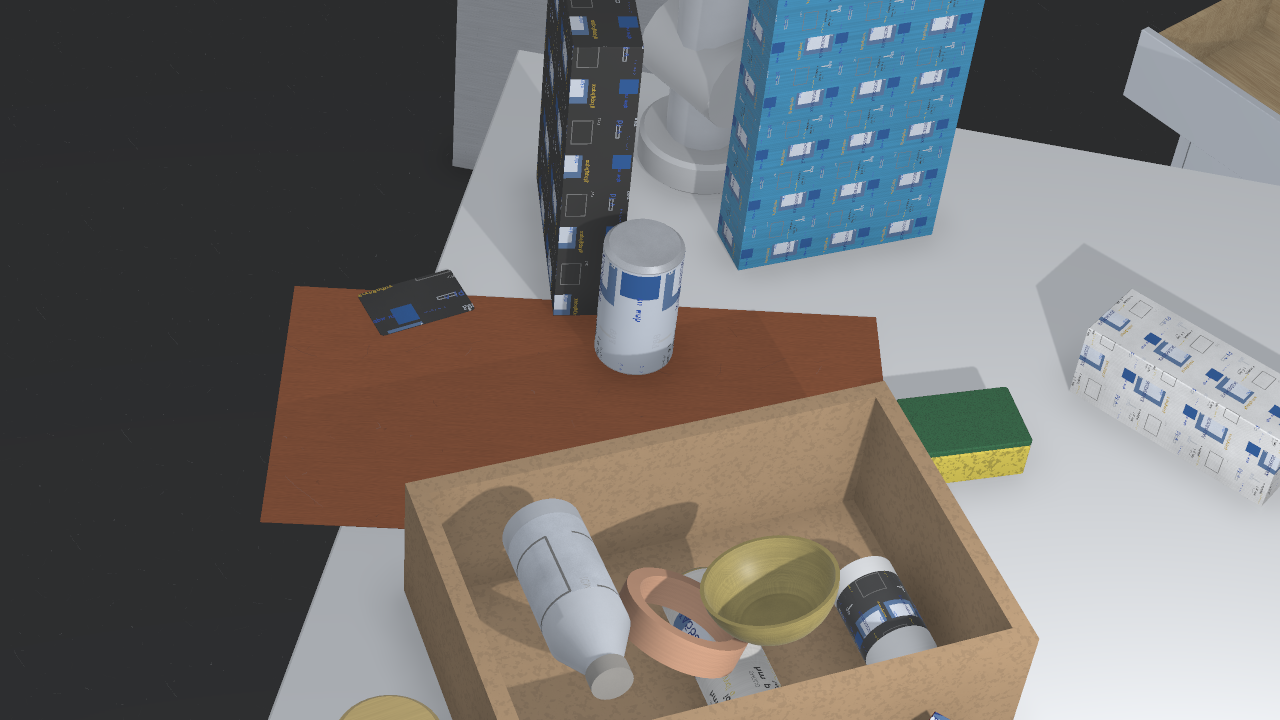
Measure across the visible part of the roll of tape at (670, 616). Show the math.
Physical size ~ 9.5 cm
Edges: (621, 589), (740, 656)
Apparent size = sqrt((740 - 621)**2 + (656 - 589)**2) = 137 px
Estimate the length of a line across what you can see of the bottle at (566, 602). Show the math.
Physical size ~ 5.7 cm
Edges: (536, 617), (612, 582)
Apparent size = sqrt((612 - 536)**2 + (617 - 582)**2) = 84 px
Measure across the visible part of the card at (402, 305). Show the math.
Physical size ~ 8.3 cm
Edges: (369, 315), (462, 289)
Apparent size = sqrt((462 - 369)**2 + (315 - 289)**2) = 97 px
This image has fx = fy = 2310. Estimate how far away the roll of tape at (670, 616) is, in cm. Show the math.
Depth = focal length * physical size / apparent size = 2310 * 9.5 / 137 = 160.2 cm
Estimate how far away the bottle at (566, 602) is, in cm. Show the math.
Depth = focal length * physical size / apparent size = 2310 * 5.7 / 84 = 156.8 cm
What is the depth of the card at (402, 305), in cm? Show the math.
Depth = focal length * physical size / apparent size = 2310 * 8.3 / 97 = 197.7 cm
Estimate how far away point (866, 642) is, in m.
1.690
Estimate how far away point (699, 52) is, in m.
2.005
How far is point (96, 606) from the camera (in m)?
2.782
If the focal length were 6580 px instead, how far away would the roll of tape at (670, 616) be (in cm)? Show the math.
Depth = focal length * physical size / apparent size = 6580 * 9.5 / 137 = 456.3 cm
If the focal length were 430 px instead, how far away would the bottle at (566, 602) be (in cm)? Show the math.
Depth = focal length * physical size / apparent size = 430 * 5.7 / 84 = 29.2 cm
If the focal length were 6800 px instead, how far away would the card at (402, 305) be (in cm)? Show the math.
Depth = focal length * physical size / apparent size = 6800 * 8.3 / 97 = 581.9 cm
